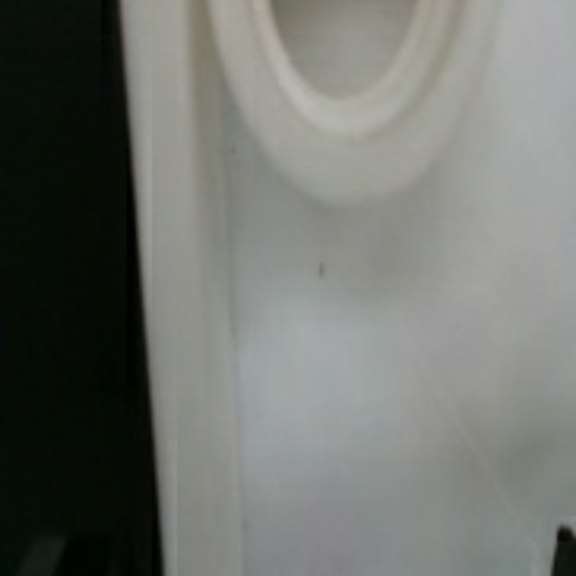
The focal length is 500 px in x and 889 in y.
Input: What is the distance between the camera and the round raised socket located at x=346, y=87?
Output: 8.0cm
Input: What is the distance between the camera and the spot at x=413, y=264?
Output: 8.5cm
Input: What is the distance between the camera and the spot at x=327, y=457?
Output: 9.0cm
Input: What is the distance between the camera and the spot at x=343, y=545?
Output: 9.2cm
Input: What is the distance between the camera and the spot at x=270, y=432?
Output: 8.9cm
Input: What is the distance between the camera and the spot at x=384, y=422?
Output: 8.9cm
